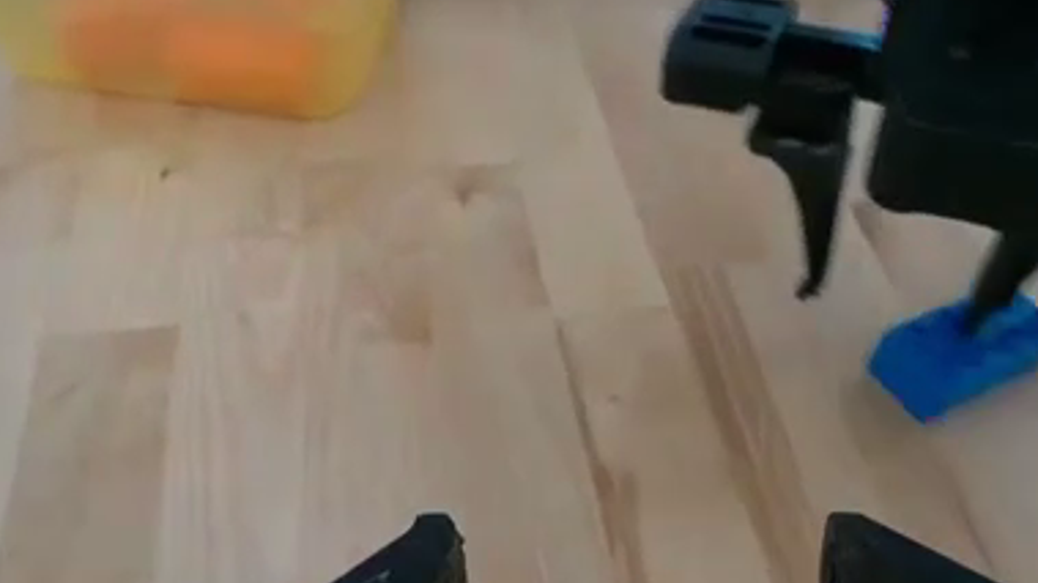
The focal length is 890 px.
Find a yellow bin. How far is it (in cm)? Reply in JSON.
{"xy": [110, 9], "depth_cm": 37.5}
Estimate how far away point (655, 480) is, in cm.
29.6
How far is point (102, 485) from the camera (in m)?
0.284
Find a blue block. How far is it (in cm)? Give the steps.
Location: (940, 365)
Edge pixels: (944, 307), (986, 391)
Span in the image = √((986 - 944)² + (391 - 307)²) = 94 px
Actual span ≈ 3.3 cm
Distance from the camera = focal length × actual span / span in the image = 890 × 3.3 / 94 = 31.2 cm
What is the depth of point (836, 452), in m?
0.307
